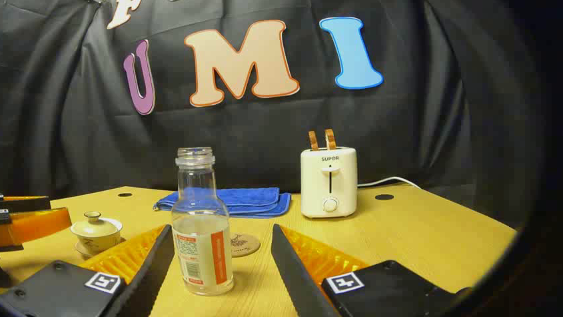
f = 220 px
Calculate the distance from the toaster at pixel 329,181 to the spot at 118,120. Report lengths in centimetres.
~74.3cm
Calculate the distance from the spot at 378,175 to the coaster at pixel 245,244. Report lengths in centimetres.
~46.3cm
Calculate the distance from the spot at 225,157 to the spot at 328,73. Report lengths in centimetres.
~41.3cm
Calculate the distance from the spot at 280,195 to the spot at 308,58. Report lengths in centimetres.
~43.5cm
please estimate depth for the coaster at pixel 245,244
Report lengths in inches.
~12.2in
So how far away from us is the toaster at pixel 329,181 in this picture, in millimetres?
~400mm
